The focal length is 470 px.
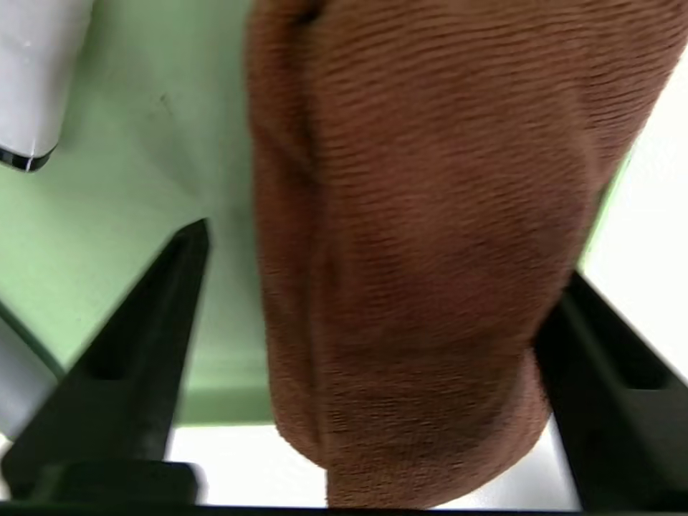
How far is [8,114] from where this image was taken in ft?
0.30

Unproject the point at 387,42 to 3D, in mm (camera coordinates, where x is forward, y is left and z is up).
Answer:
(74, -7, 34)

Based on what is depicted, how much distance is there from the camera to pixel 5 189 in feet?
0.39

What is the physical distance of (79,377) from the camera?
7.8 cm

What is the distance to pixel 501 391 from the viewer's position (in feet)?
0.37

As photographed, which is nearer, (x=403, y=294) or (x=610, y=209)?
(x=403, y=294)

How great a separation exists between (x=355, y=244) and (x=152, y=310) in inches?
1.76

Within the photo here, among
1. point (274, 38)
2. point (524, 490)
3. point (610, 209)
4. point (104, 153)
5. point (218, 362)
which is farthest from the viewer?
point (524, 490)

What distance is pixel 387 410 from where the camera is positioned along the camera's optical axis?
4.39 inches

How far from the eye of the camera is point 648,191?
5.47 inches

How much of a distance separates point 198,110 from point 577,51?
81 millimetres

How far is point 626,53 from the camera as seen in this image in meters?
0.08

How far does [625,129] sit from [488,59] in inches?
1.39

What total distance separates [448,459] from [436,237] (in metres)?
0.07

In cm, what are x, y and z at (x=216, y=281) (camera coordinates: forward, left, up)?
(14.3, 4.0, -0.7)

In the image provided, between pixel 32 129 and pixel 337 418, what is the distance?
0.311 ft

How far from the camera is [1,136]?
0.09 meters

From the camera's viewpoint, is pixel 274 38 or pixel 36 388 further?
pixel 36 388

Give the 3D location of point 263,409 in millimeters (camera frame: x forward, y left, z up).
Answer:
(173, 31, -57)

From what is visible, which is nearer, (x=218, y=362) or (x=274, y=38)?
(x=274, y=38)

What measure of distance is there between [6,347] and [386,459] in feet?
0.38

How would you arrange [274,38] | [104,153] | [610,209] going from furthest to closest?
[610,209] → [104,153] → [274,38]

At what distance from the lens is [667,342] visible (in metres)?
0.18
